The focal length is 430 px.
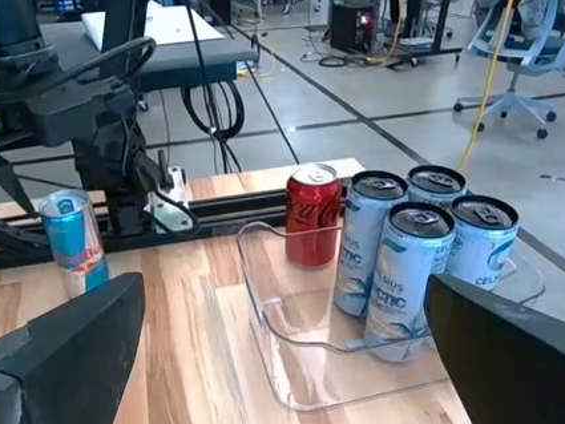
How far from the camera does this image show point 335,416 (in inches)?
15.44

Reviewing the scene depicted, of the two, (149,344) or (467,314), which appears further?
(149,344)

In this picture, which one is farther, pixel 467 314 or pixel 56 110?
pixel 56 110

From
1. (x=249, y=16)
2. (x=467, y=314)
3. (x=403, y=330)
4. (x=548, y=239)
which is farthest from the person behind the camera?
(x=249, y=16)

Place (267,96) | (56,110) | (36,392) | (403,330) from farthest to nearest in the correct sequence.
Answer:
(267,96)
(403,330)
(56,110)
(36,392)

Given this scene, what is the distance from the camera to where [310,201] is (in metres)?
0.511

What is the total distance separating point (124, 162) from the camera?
512 mm

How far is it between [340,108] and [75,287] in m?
3.265

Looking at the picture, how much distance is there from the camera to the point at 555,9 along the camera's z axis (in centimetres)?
268.9

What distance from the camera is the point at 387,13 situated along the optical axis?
190.51 inches

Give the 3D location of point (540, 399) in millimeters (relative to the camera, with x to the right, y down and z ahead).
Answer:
(42, 31, 74)

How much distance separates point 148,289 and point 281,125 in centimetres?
274.4

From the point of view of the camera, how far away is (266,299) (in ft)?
1.680

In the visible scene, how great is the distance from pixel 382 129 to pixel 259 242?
8.969 feet

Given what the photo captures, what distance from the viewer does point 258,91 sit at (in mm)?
3571

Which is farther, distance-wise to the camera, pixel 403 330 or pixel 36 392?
pixel 403 330

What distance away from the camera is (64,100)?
1.098 feet

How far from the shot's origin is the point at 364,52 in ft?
15.574

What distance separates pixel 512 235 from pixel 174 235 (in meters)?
0.407

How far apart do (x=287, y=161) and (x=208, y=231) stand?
213.4 cm

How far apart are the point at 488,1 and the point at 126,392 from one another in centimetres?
338.8

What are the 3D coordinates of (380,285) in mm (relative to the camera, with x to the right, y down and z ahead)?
(88, 67, 401)

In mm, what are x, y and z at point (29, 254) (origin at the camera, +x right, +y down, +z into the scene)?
(-336, 56, 544)
